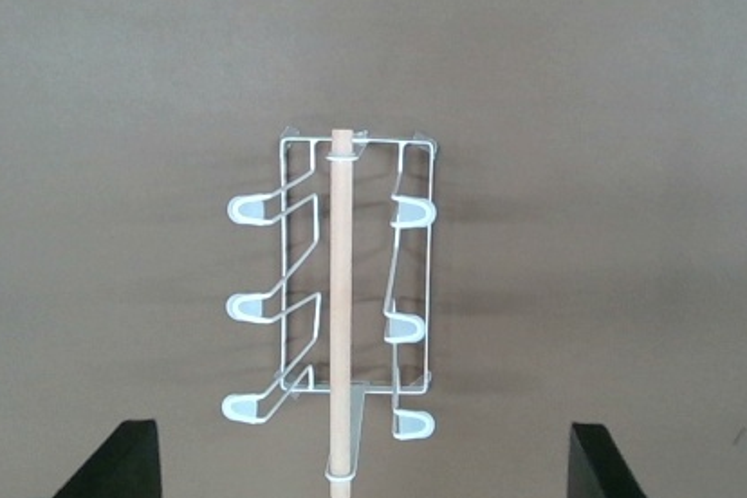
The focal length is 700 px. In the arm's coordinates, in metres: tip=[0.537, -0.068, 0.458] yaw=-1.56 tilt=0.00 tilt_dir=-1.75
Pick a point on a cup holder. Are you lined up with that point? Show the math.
Cup holder: pixel (406, 327)
Going straight down, the gripper lands at: (395, 224)
Offset right in the picture ~ 0.009 m
Offset up in the picture ~ -0.052 m
Picture right, in the arm's axes = (cos(yaw), sin(yaw)) = (cos(-1.56), sin(-1.56)) = (0.011, -1.000)
Picture up, in the arm's axes = (-sin(yaw), cos(yaw)) = (1.000, 0.011)
Move = offset right * picture right + offset up * picture up = 0.009 * (0.011, -1.000) + (-0.052) * (1.000, 0.011) = (-0.052, -0.010) m
New position = tip + move = (0.537, -0.068) + (-0.052, -0.010) = (0.485, -0.078) m
Length of the move = sqrt((-0.052)**2 + (-0.010)**2) = 0.053 m
Lined up (within 0.02 m)? 0.053 >= 0.02, so no
